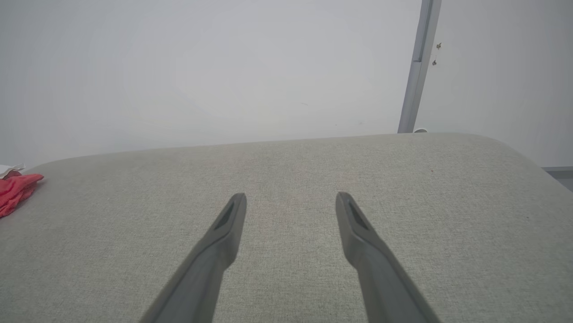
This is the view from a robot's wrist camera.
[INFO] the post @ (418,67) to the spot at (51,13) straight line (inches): 35.3
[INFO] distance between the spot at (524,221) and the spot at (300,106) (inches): 18.3
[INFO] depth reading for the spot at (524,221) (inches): 9.3
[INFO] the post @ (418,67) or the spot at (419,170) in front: spot at (419,170)
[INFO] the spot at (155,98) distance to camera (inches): 23.0
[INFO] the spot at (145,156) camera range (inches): 18.0
